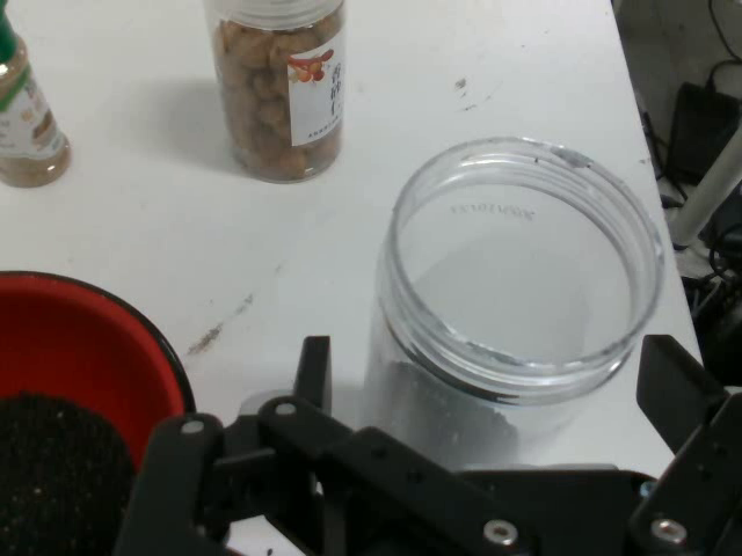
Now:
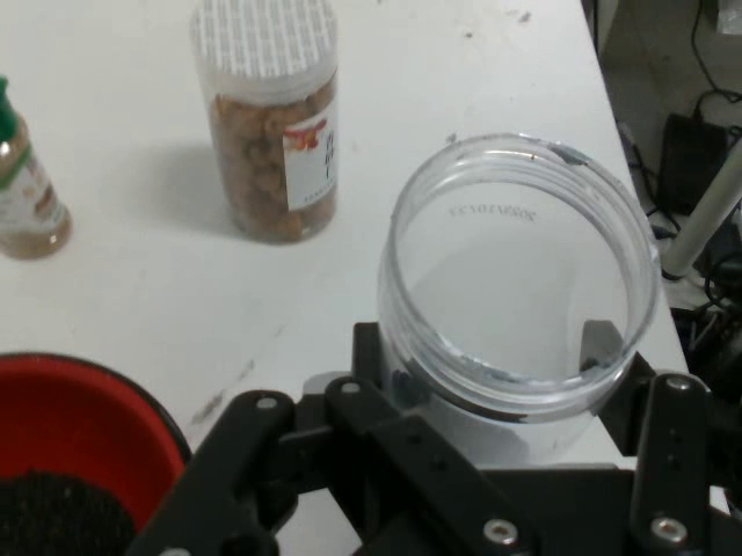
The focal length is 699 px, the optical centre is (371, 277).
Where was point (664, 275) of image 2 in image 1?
[673, 246]
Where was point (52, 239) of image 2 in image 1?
[51, 167]
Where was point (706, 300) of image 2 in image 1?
[710, 271]
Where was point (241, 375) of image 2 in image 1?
[240, 309]
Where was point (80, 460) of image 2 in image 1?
[74, 384]
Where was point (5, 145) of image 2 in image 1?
[2, 66]
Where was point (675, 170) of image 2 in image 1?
[685, 140]
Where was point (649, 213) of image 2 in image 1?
[658, 178]
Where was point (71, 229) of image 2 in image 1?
[70, 159]
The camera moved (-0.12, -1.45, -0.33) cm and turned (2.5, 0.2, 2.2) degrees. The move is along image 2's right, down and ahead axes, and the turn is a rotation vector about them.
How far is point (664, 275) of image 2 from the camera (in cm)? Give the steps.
Match in image 1: (673, 246)
Lens distortion: small
Corrected for the turn = (673, 246) rotated by (-2.5, -0.2, -2.2) degrees = (669, 265)
Disparity in y = 265 − 275 = -10 px
Pixels from centre = 265 − 277 = -12 px
Depth = (focal length × move down − pixels from centre × move ahead) / disparity = (699 × (-1.45) − (-12) × (-0.33)) / (-10) = (-1013.55 − 3.96) / (-10) = -1017.51 / (-10) = 101.8 cm
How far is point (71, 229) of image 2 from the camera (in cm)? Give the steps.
Match in image 1: (70, 159)
Lens distortion: small
Corrected for the turn = (70, 159) rotated by (-2.5, -0.2, -2.2) degrees = (65, 202)
Disparity in y = 202 − 229 = -27 px
Pixels from centre = 202 − 277 = -75 px
Depth = (focal length × move down − pixels from centre × move ahead) / disparity = (699 × (-1.45) − (-75) × (-0.33)) / (-27) = (-1013.55 − 24.75) / (-27) = -1038.3 / (-27) = 38.5 cm
